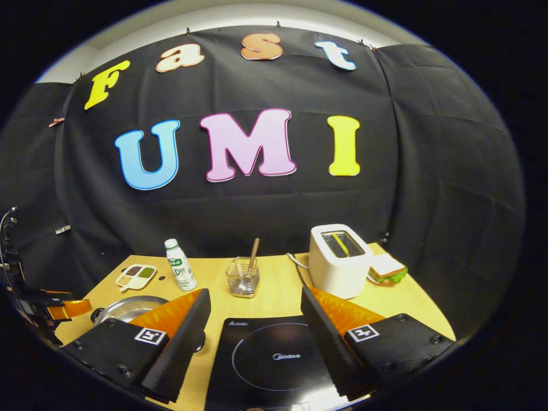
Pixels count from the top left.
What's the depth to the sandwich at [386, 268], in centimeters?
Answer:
47.0 cm.
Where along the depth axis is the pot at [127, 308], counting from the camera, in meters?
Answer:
0.306 m.
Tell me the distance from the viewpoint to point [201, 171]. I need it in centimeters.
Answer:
71.3 cm.
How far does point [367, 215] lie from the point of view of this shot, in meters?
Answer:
0.905 m.
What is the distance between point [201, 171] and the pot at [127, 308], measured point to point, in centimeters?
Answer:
65.2 cm.
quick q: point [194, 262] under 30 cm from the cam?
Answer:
No.
